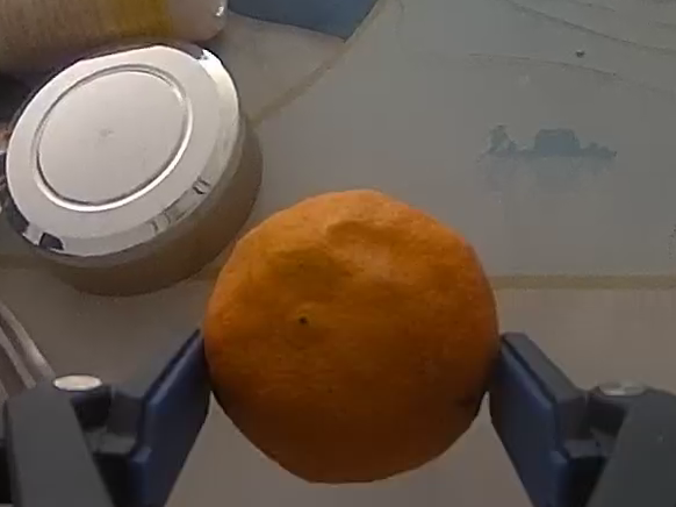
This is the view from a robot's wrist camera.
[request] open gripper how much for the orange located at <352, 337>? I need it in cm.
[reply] The physical width of the orange located at <352, 337> comes out to 4.5cm.
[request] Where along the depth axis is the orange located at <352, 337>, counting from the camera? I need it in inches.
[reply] From the viewpoint of this photo, the orange located at <352, 337> is 4.8in away.
